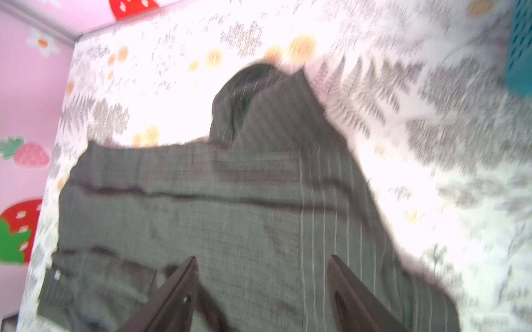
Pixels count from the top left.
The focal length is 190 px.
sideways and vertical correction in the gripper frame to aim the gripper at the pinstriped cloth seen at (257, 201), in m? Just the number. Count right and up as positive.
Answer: [-0.004, -0.065]
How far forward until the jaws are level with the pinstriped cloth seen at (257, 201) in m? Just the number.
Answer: 0.134
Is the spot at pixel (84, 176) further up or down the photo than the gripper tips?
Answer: up
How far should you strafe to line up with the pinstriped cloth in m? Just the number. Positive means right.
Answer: -0.004
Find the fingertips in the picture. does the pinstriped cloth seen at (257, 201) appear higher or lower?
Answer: higher
